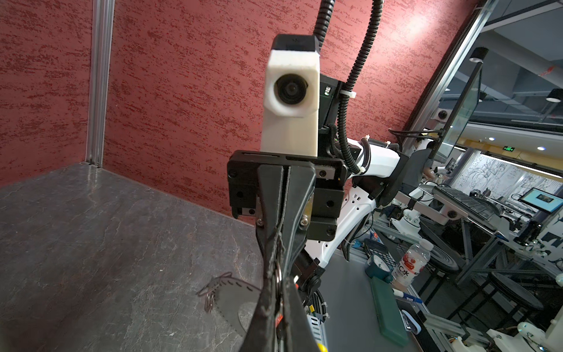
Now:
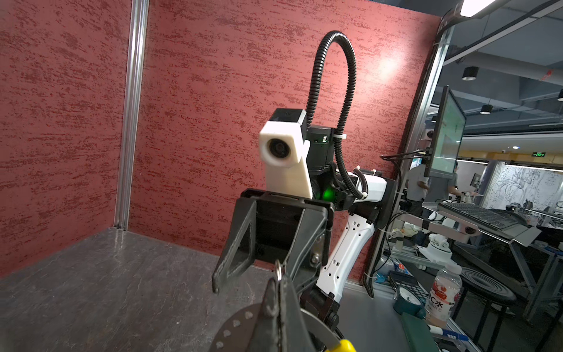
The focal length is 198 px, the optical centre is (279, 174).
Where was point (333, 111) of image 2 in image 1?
[347, 69]
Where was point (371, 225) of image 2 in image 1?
[373, 201]
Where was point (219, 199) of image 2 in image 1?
[208, 148]
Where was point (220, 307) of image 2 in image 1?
[205, 258]
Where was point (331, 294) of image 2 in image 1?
[316, 260]
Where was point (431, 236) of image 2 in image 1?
[406, 211]
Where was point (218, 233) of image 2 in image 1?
[205, 183]
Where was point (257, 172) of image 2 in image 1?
[253, 126]
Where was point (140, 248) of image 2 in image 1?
[118, 190]
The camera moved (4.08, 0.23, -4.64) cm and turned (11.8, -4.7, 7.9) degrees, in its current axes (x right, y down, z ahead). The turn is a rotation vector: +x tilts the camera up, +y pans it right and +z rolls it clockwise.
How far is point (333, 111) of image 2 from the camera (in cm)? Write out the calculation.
In image 1: (347, 69)
Lens distortion: small, but non-square pixels can throw off triangulation
Depth ≈ 71.4 cm
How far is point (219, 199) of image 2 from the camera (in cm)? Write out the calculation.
In image 1: (208, 148)
Lens distortion: small
With the camera's turn undone = (208, 148) rotated by (-11.8, 4.7, -7.9) degrees = (226, 198)
Shift in x = 226 − 219 = 7 px, too small to triangulate
Depth ≈ 79.2 cm
